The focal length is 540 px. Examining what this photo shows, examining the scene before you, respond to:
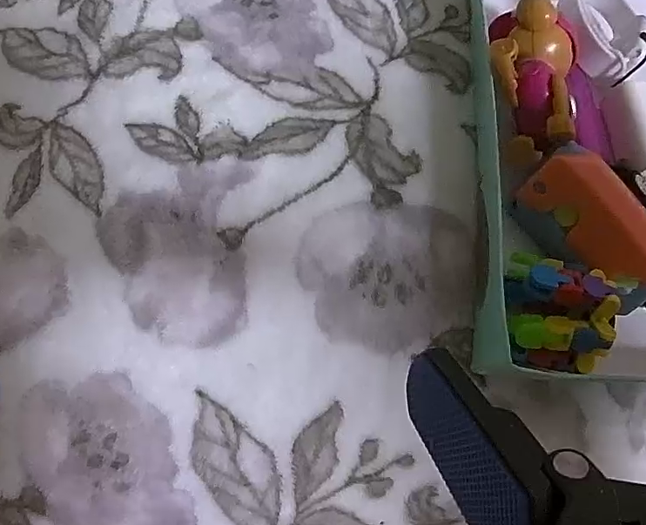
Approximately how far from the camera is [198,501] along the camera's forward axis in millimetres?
169

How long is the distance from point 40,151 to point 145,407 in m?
0.110

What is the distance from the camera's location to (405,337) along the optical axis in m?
0.196

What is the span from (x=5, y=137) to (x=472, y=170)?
19.6cm

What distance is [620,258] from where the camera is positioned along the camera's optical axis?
7.14 inches

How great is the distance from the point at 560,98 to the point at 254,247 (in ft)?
0.424

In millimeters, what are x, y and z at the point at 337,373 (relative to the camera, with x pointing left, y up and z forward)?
(-6, -39, 189)

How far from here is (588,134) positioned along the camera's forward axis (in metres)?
0.217

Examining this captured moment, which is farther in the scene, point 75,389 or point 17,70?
point 17,70

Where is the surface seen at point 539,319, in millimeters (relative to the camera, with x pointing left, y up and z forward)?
(-76, -21, 174)

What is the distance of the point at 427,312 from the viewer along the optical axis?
0.199 metres

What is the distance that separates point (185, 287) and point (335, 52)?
0.119 metres

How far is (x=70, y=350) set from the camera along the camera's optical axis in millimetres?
174

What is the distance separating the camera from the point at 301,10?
223mm

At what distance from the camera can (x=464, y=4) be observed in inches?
9.39

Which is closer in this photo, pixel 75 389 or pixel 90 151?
pixel 75 389

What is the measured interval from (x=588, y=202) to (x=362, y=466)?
0.124 metres

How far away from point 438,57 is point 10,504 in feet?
0.835

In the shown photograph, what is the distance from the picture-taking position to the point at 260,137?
0.205m

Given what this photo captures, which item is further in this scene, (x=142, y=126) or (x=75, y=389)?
(x=142, y=126)

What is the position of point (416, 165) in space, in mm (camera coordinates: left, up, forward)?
(-39, 38, 212)
